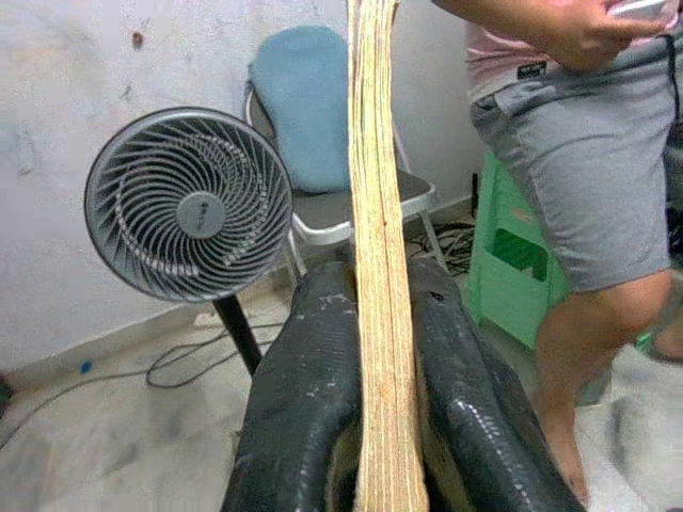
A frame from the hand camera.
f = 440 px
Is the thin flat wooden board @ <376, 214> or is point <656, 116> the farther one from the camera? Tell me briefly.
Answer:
Looks like point <656, 116>.
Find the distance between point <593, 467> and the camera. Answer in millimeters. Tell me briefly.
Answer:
Maybe 835mm.
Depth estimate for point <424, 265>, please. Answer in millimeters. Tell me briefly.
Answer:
The depth is 85mm.
